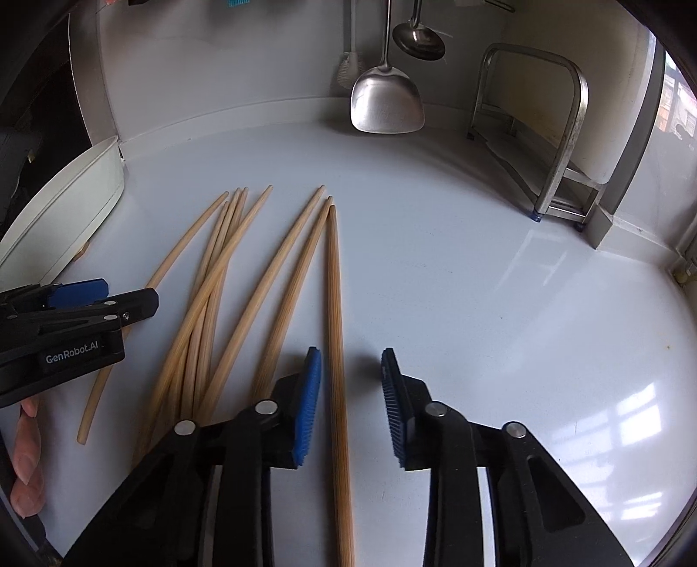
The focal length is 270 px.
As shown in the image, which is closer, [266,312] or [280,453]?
[280,453]

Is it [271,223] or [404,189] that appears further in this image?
[404,189]

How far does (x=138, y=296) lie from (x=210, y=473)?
112mm

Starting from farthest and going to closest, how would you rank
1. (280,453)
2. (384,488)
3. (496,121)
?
1. (496,121)
2. (384,488)
3. (280,453)

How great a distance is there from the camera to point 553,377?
4.68 inches

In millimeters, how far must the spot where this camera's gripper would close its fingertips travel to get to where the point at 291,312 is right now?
45

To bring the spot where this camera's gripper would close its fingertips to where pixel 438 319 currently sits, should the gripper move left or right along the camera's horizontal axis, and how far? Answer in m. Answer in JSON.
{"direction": "right", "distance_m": 0.048}

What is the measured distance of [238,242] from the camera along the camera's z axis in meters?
0.178

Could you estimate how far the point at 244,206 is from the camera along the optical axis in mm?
206

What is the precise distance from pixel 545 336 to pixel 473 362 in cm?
5.9

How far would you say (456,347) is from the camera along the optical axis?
0.435 feet

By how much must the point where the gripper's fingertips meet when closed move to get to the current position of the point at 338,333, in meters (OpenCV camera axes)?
(-0.007, -0.019, 0.006)

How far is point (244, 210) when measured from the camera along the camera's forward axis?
0.665 feet

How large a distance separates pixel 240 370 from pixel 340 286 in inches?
2.87

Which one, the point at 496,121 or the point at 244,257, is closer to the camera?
the point at 244,257

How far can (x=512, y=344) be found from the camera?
0.133 metres

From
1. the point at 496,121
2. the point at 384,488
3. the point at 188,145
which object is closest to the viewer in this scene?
the point at 384,488

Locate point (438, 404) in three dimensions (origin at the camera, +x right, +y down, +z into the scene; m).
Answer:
(0.029, 0.035, 0.079)

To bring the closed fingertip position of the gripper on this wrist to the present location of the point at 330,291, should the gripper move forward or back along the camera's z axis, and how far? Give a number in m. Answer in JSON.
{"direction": "forward", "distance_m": 0.022}

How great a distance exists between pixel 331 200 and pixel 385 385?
0.153 m

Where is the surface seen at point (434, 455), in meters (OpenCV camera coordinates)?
(0.025, 0.047, 0.067)

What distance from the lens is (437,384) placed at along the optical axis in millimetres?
121

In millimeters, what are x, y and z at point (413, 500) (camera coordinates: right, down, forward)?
(27, 87, 89)

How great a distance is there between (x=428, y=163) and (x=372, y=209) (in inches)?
4.64

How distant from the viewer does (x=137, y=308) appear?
118 mm

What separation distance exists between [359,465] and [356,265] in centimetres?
11.3

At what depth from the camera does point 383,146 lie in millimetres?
281
